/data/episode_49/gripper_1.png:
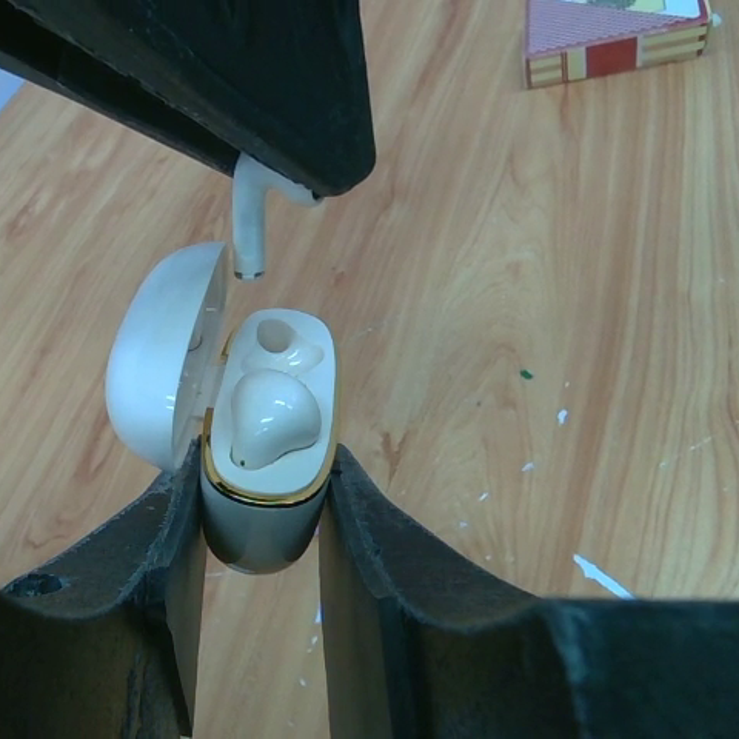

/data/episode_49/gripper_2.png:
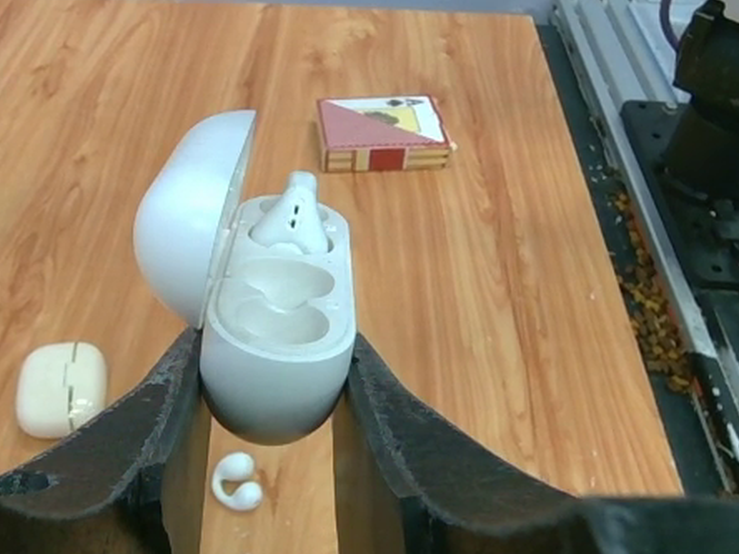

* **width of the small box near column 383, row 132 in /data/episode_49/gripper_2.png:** 3.6 inches
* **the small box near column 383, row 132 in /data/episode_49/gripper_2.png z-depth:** 20.7 inches
